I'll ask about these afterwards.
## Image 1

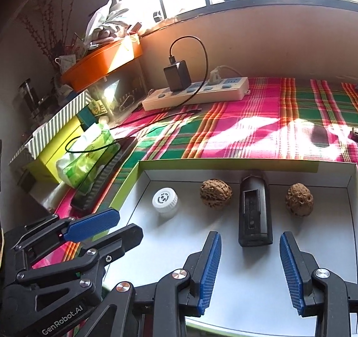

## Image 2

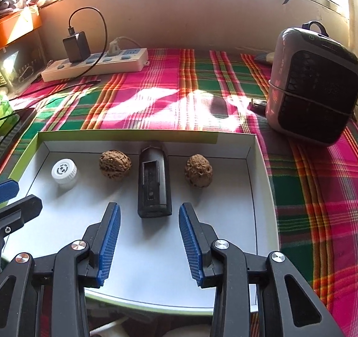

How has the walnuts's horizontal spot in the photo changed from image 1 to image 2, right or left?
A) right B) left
B) left
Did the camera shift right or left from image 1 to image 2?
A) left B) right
B) right
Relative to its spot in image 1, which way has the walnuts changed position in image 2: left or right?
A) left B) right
A) left
